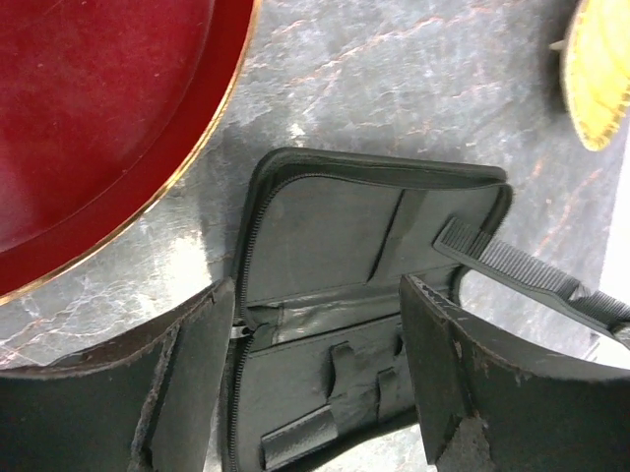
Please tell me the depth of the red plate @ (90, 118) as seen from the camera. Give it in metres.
Close to 0.152 m.

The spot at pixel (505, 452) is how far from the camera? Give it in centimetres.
6.8 cm from the camera.

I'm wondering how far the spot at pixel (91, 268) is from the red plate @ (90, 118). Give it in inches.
Close to 2.5 in.

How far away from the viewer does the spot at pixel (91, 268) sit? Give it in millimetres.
I'd estimate 167 mm.

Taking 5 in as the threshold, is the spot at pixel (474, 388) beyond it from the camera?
no

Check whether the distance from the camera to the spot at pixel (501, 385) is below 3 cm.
no

